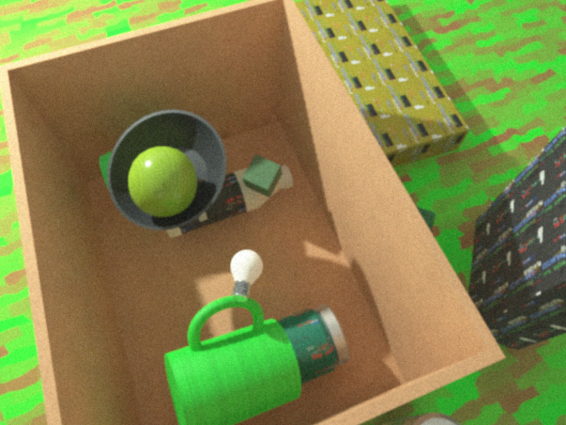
the depth at the mug @ [231, 372]? Answer in centimeters. Leave out the unit.
Answer: 37.7
Now determine: the block @ [262, 176] or the box @ [385, 74], which is farther from the camera?
Answer: box
How much is the distance from the surface at [53, 398] to the mug @ [231, 372]? Answer in centimeters. Leave out the unit.
Answer: 13.1
How far are the block @ [262, 176] and the box @ [385, 74] from each other? Answer in centimeters. Leave out the unit.
Answer: 26.3
Report the depth value at the surface at [413, 23]. Answer in centimeters. Leave out the unit.
Answer: 77.2
Estimate the distance between the camera and the surface at [500, 18]. Answer in centimeters. Leave out the unit.
Answer: 78.1
